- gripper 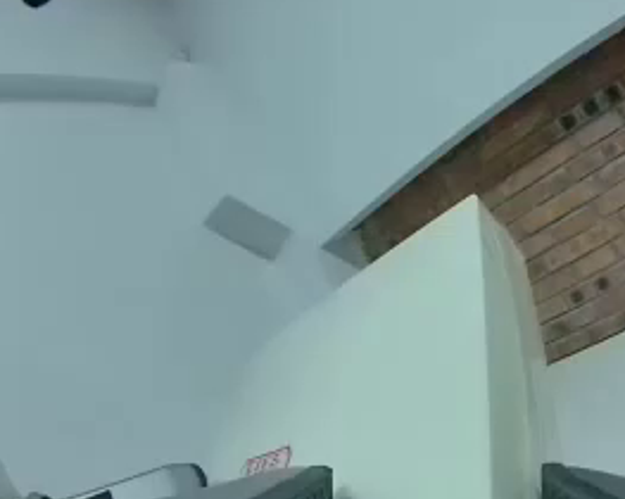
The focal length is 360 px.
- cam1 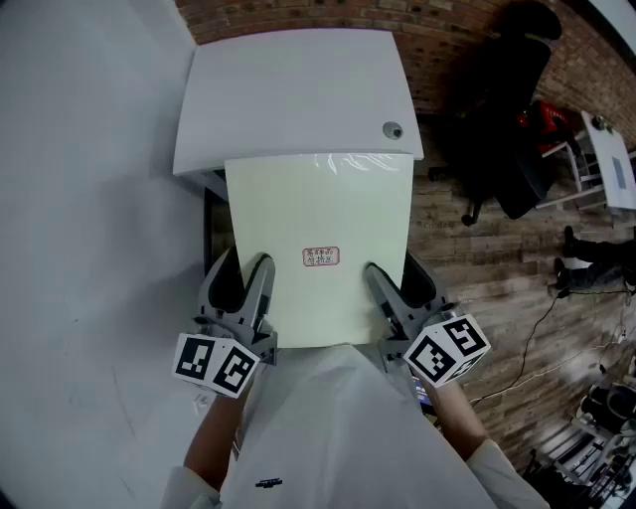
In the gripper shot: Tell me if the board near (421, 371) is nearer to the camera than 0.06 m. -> Nope
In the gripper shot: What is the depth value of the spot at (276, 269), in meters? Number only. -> 1.186
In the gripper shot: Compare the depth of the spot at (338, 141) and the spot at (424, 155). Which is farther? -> spot at (338, 141)
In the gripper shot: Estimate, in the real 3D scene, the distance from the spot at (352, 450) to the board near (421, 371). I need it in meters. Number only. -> 0.039
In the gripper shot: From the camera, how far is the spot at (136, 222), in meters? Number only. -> 1.030
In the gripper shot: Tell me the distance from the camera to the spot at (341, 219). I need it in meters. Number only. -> 1.080
